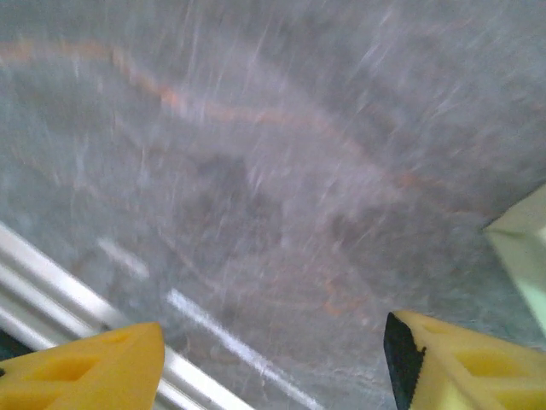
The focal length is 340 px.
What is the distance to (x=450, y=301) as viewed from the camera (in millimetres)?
241

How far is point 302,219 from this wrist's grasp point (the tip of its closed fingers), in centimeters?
13.2

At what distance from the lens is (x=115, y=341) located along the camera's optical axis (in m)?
0.078

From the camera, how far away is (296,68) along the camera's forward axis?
0.212 metres

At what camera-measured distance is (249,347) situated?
22.5 cm

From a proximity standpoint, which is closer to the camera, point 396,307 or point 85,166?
point 85,166

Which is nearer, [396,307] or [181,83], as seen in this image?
[181,83]

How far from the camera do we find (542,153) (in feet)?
0.786

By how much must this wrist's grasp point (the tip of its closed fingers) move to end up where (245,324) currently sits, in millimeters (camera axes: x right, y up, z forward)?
(-17, -44, 129)

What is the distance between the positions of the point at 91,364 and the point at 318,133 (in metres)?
0.182

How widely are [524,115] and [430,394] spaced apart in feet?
0.795

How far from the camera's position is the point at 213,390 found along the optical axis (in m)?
0.225

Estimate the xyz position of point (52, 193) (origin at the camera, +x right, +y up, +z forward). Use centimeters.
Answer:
(-13.0, 0.7, 20.0)

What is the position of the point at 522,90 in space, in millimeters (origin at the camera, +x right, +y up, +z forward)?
(178, 81, 233)

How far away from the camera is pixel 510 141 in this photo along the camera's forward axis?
0.235m

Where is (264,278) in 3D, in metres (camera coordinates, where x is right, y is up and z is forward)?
(-0.003, -0.048, 0.222)

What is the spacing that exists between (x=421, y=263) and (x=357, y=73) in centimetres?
13.8

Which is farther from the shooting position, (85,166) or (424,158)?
(424,158)

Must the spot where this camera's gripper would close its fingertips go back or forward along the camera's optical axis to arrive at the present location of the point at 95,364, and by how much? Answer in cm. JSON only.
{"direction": "back", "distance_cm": 2.6}

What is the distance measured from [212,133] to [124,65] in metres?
0.065

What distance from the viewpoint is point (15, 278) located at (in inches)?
7.97

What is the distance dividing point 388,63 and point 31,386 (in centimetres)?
23.6

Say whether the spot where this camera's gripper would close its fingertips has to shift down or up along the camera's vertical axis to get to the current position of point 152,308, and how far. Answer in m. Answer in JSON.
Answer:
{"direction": "down", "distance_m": 0.031}

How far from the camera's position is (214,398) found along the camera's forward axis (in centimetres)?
22.5

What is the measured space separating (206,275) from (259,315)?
0.148ft
